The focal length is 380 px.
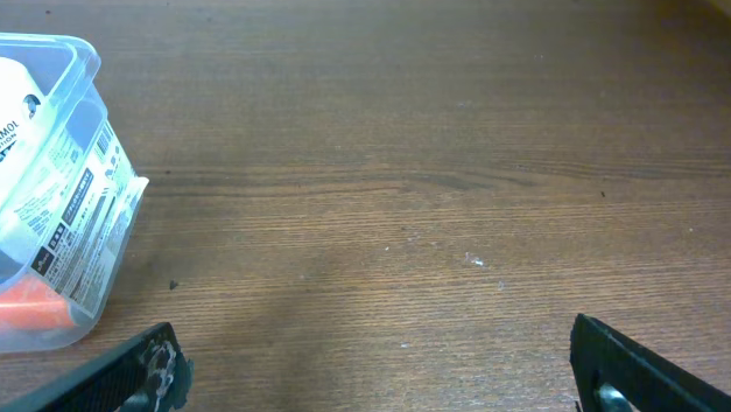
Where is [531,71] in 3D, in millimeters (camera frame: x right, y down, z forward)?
(165, -134, 379)

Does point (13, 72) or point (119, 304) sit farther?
point (119, 304)

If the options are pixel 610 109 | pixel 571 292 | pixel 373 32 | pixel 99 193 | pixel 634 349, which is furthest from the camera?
pixel 373 32

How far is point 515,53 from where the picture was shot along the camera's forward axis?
15.63 inches

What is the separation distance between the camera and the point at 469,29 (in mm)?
421

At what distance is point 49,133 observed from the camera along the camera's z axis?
0.493 ft

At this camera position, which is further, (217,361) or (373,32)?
(373,32)

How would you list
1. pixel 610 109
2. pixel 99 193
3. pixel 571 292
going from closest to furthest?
1. pixel 99 193
2. pixel 571 292
3. pixel 610 109

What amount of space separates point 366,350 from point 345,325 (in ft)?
0.059

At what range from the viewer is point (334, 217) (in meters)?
0.252

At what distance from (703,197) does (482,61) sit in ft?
0.717

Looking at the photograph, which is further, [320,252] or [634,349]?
[320,252]

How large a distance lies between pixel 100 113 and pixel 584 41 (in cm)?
46.8

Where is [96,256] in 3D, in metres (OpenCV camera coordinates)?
(-0.141, 0.026, 0.194)

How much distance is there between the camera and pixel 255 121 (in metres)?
0.303

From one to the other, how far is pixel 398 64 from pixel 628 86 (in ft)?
0.757

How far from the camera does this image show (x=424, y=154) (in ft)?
0.969

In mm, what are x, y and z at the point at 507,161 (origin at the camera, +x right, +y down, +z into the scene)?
(111, -35, 298)

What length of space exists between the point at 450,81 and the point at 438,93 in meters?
0.025

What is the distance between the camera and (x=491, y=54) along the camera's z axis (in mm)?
392

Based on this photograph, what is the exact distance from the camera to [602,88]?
0.371 m

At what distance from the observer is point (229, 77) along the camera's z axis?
336 mm

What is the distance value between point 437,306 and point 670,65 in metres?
0.398
